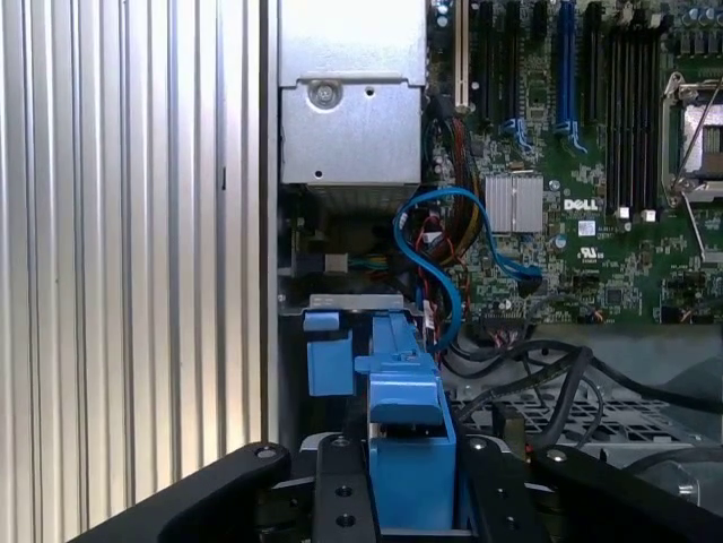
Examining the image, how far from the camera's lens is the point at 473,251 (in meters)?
0.34

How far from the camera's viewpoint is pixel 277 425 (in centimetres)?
20.1

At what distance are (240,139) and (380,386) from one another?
0.990 feet

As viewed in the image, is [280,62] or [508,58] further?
[508,58]

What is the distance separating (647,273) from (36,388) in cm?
50.3

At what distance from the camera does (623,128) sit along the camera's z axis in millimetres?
337

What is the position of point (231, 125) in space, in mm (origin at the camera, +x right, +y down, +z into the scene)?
(-105, -124, 362)

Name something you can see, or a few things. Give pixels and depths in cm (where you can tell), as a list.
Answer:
- blue carrier (407, 419): 11.0 cm
- blue cable (425, 261)

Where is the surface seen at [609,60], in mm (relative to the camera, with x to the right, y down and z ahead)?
(189, -165, 336)

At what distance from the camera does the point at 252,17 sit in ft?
1.19

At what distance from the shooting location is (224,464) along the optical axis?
3.90 inches

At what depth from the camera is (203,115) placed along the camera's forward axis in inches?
14.21

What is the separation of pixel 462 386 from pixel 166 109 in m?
0.33

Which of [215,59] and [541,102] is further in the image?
[215,59]

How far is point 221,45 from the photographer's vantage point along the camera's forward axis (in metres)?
0.36

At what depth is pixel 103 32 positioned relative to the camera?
35.8 cm

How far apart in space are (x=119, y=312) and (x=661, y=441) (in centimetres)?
39.8

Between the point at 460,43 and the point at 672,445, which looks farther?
the point at 460,43
